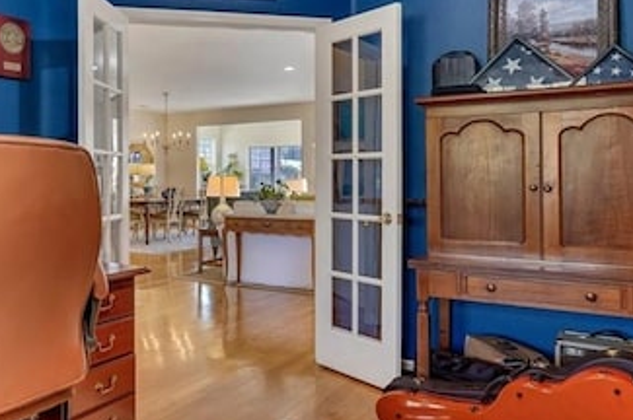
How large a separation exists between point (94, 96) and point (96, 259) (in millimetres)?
1466

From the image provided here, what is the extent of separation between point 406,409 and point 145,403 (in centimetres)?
123

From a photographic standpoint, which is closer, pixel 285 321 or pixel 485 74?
pixel 485 74

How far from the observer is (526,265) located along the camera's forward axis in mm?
2929

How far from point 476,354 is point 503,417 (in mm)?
776

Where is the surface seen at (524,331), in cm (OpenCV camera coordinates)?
(103, 62, 338)

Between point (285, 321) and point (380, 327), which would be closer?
point (380, 327)

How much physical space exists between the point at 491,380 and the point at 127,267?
171 cm

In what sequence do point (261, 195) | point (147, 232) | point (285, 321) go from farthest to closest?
point (147, 232) > point (261, 195) > point (285, 321)

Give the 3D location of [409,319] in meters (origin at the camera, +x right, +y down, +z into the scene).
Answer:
(0.50, 0.61, 3.58)

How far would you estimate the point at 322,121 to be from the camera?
3.63m

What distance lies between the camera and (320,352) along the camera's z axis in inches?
145

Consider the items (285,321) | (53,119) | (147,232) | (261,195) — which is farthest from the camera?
(147,232)

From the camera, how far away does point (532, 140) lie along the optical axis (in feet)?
9.83

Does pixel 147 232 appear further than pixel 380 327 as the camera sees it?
Yes

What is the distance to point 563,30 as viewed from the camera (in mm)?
3195

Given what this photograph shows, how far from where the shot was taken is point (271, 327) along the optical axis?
14.9 feet

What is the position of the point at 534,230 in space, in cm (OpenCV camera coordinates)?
(98, 9, 302)

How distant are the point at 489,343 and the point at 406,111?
4.28ft

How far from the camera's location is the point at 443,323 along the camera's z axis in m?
3.45

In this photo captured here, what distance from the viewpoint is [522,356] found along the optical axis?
10.6 ft

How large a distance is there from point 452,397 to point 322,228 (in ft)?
4.23

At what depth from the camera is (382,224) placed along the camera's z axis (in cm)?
334
